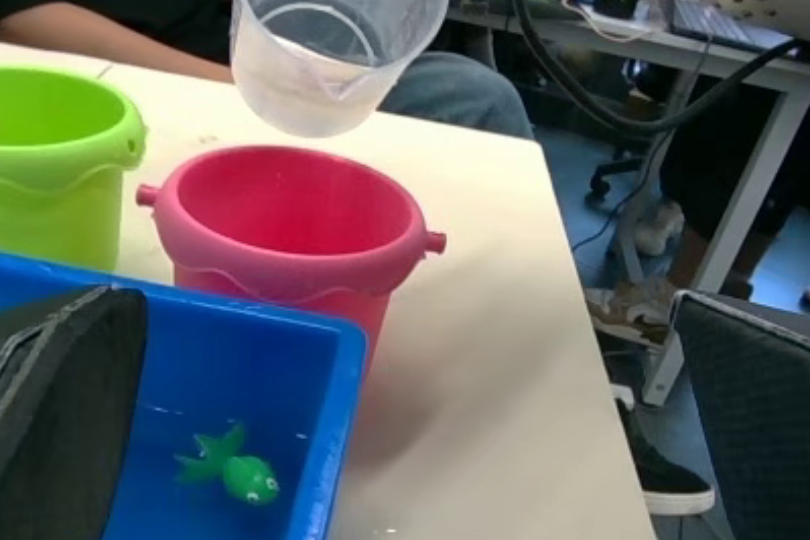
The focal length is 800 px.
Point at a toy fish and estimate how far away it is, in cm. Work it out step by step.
Pixel: (248, 478)
Opposite edges: (199, 434), (243, 500)
Size in the image = sqrt((243 - 199)^2 + (500 - 434)^2) = 79 px
True size: about 3.1 cm
Depth = focal length * true size / size in the image = 800 * 3.1 / 79 = 31.4 cm
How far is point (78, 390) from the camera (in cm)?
7.5
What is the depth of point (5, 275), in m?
0.30
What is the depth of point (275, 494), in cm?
30.4
